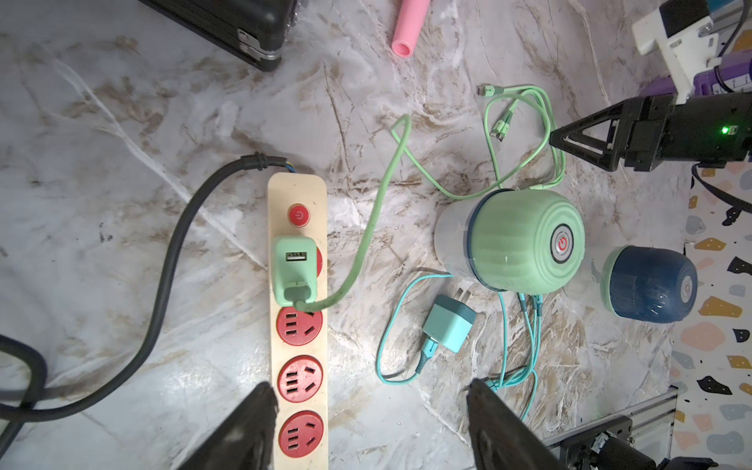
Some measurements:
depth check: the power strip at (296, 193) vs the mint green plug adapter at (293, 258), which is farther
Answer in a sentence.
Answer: The power strip is deeper.
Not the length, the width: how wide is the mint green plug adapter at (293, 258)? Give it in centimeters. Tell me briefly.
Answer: 2.7 centimeters or so.
